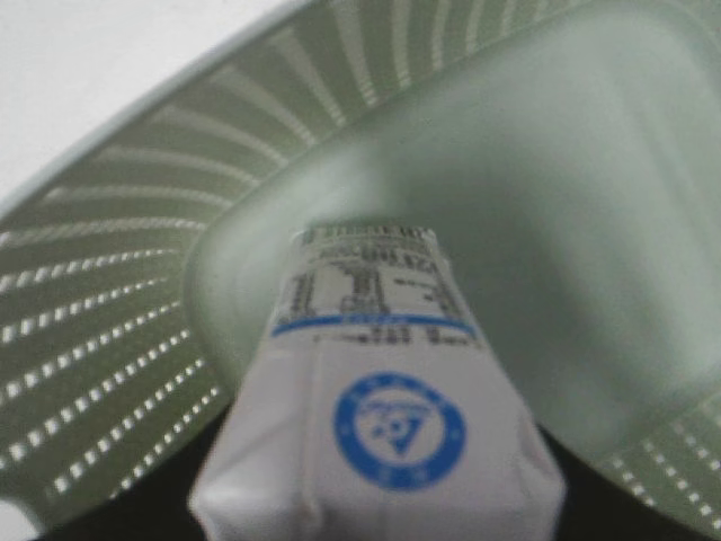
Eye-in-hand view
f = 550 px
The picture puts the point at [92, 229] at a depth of 11.6 cm.
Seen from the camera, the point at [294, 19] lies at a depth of 8.6 cm.
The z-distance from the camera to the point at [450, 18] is 12.8 cm.
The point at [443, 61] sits 15.4 cm from the camera.
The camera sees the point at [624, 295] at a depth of 17.4 cm.
